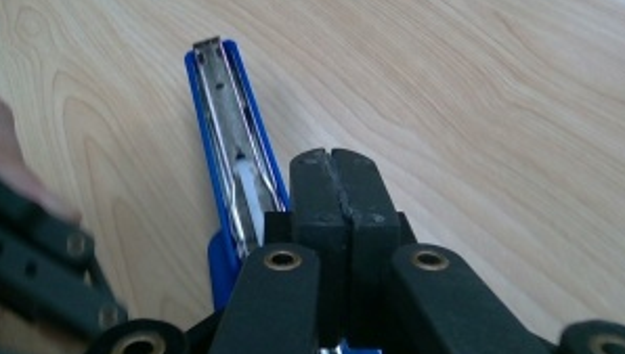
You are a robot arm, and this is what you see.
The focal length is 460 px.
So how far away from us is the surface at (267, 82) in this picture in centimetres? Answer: 24.5 centimetres.
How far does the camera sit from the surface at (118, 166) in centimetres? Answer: 22.3 centimetres.
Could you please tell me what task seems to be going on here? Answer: The gripper seems to be working at or near an open blue stapler, possibly to load or close it.
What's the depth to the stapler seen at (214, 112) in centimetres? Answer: 18.7 centimetres.
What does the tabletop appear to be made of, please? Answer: It appears to be wood or a wood-look laminate, with a light grain pattern.
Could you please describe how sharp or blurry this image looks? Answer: The image is somewhat soft and low in resolution, with little fine detail.
